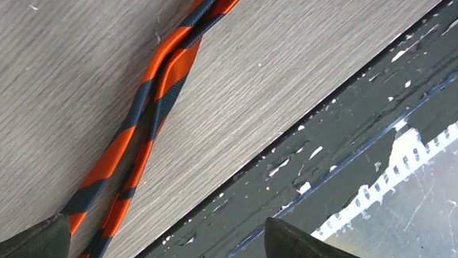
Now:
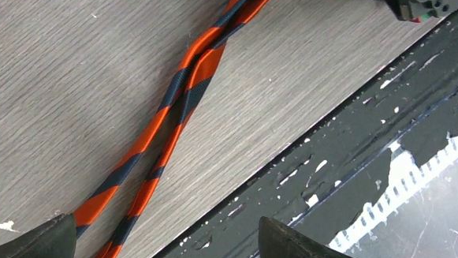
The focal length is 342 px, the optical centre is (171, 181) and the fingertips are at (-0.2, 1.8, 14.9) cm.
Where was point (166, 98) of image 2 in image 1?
[131, 115]
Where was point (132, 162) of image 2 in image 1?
[99, 185]
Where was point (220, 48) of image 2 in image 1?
[194, 46]
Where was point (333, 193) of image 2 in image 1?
[328, 179]
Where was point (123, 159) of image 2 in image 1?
[89, 178]
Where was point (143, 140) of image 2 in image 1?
[108, 162]
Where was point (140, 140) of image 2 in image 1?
[106, 162]
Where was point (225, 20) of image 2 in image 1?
[200, 13]
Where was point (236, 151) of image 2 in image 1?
[221, 147]
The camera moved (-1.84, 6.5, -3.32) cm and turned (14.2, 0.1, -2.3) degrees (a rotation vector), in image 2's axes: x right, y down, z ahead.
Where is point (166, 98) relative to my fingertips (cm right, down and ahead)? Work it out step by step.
In image 1: (131, 115)
Lens distortion: small
Without the rotation = (131, 115) rotated by (-14.2, -0.1, 2.3) degrees = (132, 199)
Shift in y = 199 - 98 = 101 px
Pixels from centre = 199 - 181 = 18 px
Depth = (focal length * move down - pixels from centre * move ahead) / shift = (342 * 6.5 - 18 * (-3.32)) / 101 = (2223 - (-59.76)) / 101 = 2282.76 / 101 = 22.6 cm
Right of the camera = (x - centre x) * depth / focal length = (166 - 171) * 22.6 / 342 = -0.3 cm
Down from the camera = (y - centre y) * depth / focal length = (98 - 181) * 22.6 / 342 = -5.5 cm
Offset = (right, down, depth) - fingertips = (-0.3, -5.5, 22.6) - (-0.2, 1.8, 14.9) = (-0.1, -7.3, 7.7) cm
Would closing now pinch that exact spot? no
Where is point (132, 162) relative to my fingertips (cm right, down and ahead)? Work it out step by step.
In image 1: (99, 185)
Lens distortion: small
Without the rotation = (99, 185) rotated by (-14.2, -0.1, 2.3) degrees = (94, 269)
Shift in y = 269 - 162 = 107 px
Pixels from centre = 269 - 181 = 88 px
Depth = (focal length * move down - pixels from centre * move ahead) / shift = (342 * 6.5 - 88 * (-3.32)) / 107 = (2223 - (-292.16)) / 107 = 2515.16 / 107 = 23.5 cm
Right of the camera = (x - centre x) * depth / focal length = (132 - 171) * 23.5 / 342 = -2.7 cm
Down from the camera = (y - centre y) * depth / focal length = (162 - 181) * 23.5 / 342 = -1.3 cm
Offset = (right, down, depth) - fingertips = (-2.7, -1.3, 23.5) - (-0.2, 1.8, 14.9) = (-2.5, -3.1, 8.6) cm
Would closing now pinch that exact spot? no
